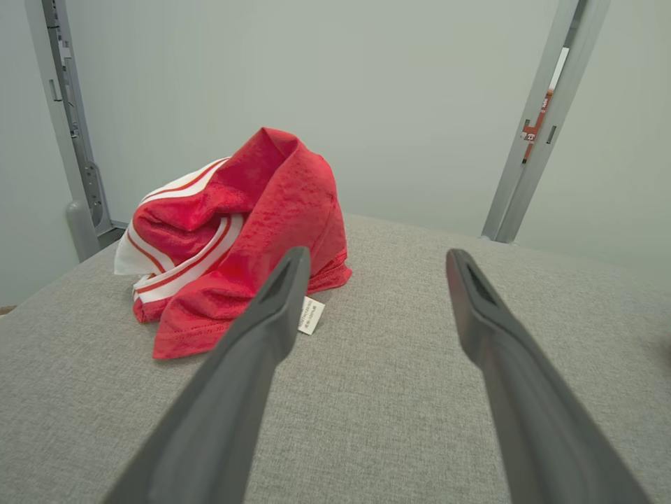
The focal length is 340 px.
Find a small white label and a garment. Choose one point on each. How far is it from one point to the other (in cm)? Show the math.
Small white label: pixel (318, 305), depth ≈ 26.9 cm
Garment: pixel (215, 228), depth ≈ 26.8 cm
Offset in the image plane ≈ 10.1 cm
Depth offset = 26.9 − 26.8 = 0.1 cm
Distance = √(offset in the image plane² + depth offset²) = √(10.1² + 0.1²) = 10.1 cm
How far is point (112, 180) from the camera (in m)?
0.855
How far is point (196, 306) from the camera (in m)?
0.234
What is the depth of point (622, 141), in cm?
65.0
